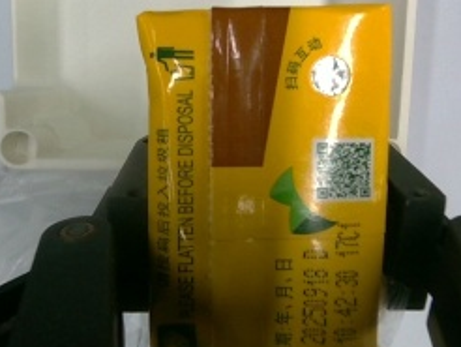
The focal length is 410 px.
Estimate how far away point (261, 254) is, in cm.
7.3
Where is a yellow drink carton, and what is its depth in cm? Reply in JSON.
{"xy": [265, 186], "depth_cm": 7.1}
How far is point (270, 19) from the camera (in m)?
0.068
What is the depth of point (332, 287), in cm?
7.4
